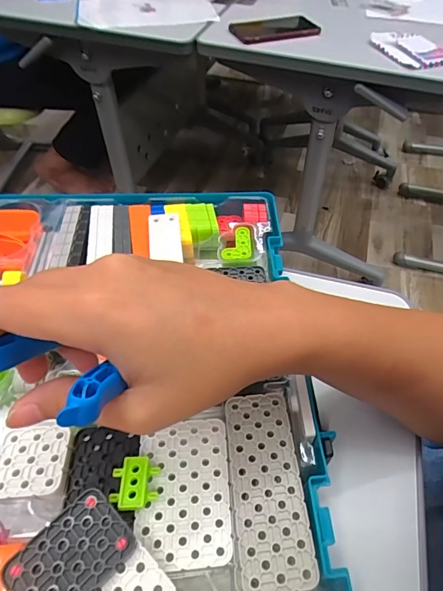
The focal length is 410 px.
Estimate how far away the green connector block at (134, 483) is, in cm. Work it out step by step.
Edges: (133, 456), (133, 511)
Physical size ≈ 3.0 cm
Apparent size = 511 - 456 = 55 px
Distance from the camera = focal length · physical size / apparent size = 410 · 3.0 / 55 = 22.4 cm
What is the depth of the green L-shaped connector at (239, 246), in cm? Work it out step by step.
Edges: (240, 225), (240, 260)
Physical size ≈ 3.0 cm
Apparent size = 260 - 225 = 35 px
Distance from the camera = focal length · physical size / apparent size = 410 · 3.0 / 35 = 35.1 cm
